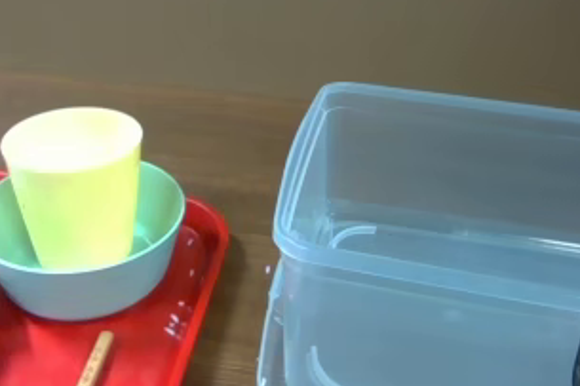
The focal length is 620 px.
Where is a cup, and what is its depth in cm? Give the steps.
Location: (71, 149)
Endpoints: (14, 191), (138, 184)
Span in the image = sqrt((138 - 14)**2 + (191 - 184)**2) = 124 px
Physical span ~ 6.5 cm
Depth = focal length * physical span / span in the image = 620 * 6.5 / 124 = 32.5 cm
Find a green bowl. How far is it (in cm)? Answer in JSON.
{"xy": [59, 293], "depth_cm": 31.7}
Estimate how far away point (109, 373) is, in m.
0.311
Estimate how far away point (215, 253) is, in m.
0.388
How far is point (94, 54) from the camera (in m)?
0.636
